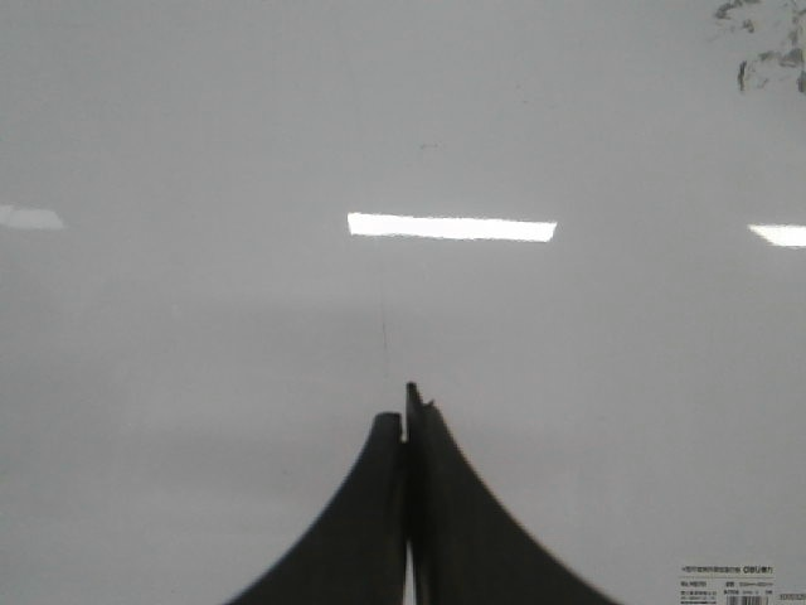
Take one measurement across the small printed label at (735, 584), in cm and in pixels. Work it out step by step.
Actual size ~ 5.1 cm
Edges: (679, 584), (773, 584)
Size in the image = 773 - 679 = 94 px
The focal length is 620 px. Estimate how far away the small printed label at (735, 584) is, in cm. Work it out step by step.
Depth = focal length * actual size / size in the image = 620 * 5.1 / 94 = 33.6 cm
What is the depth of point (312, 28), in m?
0.309
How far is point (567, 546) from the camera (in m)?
0.318
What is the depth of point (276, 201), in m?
0.309
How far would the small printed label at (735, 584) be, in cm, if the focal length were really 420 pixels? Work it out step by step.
Depth = focal length * actual size / size in the image = 420 * 5.1 / 94 = 22.8 cm
